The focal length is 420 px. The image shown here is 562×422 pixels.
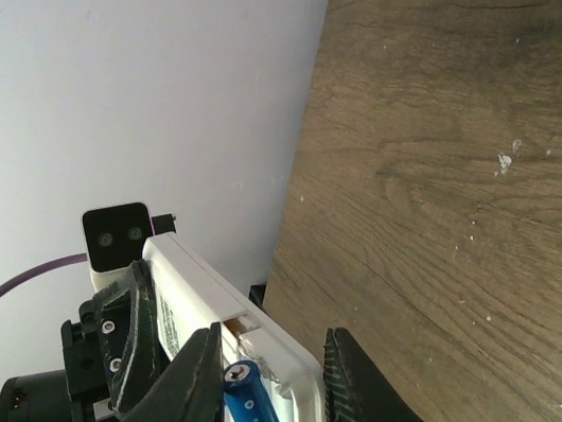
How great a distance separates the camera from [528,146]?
28.4 centimetres

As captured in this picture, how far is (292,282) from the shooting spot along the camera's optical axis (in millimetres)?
600

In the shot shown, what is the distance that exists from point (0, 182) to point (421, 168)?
53.3cm

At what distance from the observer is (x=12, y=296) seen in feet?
1.992

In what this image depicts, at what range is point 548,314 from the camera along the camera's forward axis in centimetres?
26.5

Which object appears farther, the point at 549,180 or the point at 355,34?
the point at 355,34

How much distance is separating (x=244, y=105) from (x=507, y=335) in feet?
1.547

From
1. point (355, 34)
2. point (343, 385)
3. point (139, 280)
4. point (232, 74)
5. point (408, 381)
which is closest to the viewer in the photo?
point (343, 385)

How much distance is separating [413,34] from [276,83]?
271 millimetres

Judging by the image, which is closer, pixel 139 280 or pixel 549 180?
pixel 139 280

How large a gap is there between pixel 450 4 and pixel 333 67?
0.193 m

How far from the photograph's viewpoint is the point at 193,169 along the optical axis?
0.637 m

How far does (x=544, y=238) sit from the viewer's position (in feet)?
0.888

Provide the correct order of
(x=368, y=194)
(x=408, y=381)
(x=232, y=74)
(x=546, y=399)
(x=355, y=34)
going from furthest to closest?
1. (x=232, y=74)
2. (x=355, y=34)
3. (x=368, y=194)
4. (x=408, y=381)
5. (x=546, y=399)

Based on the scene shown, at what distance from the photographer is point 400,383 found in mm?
386

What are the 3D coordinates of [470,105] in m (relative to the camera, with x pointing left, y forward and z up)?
(-0.154, 0.332, 0.086)

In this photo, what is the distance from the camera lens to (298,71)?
637 mm

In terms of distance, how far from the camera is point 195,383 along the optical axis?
68 mm

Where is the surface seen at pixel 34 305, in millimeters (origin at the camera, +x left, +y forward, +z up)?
(372, 624, -143)

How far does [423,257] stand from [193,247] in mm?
418

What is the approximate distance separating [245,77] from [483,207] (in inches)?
16.24

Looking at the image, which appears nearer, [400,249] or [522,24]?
[522,24]

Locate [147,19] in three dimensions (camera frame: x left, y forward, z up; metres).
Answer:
(0.176, 0.541, 0.253)
